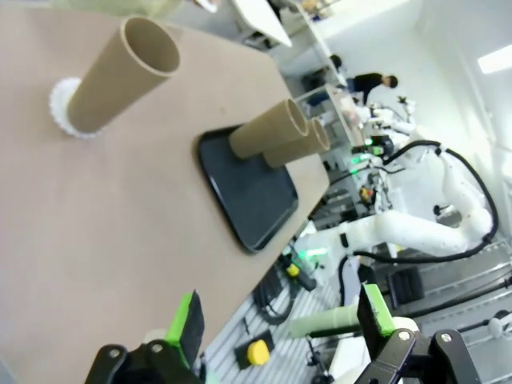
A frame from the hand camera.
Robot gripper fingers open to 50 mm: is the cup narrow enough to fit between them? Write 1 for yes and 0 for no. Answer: 0
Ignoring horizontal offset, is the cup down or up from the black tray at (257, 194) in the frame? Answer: Up
